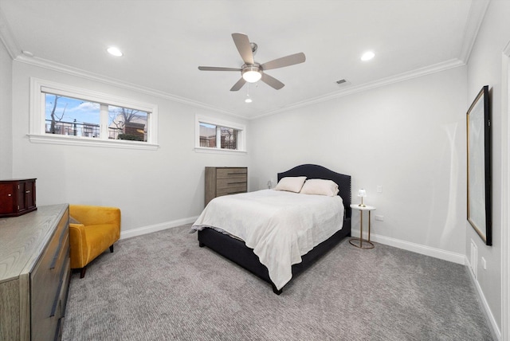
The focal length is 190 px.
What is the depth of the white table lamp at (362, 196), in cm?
305.3
